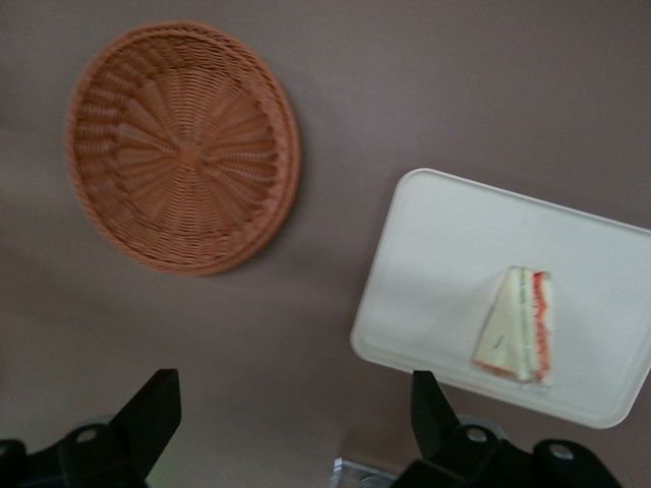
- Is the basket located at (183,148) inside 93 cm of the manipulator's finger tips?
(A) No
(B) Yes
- B
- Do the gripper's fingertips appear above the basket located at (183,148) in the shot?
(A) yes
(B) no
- B
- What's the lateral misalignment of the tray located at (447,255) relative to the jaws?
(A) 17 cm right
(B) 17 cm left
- A
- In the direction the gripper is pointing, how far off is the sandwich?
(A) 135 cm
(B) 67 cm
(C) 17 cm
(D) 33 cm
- D
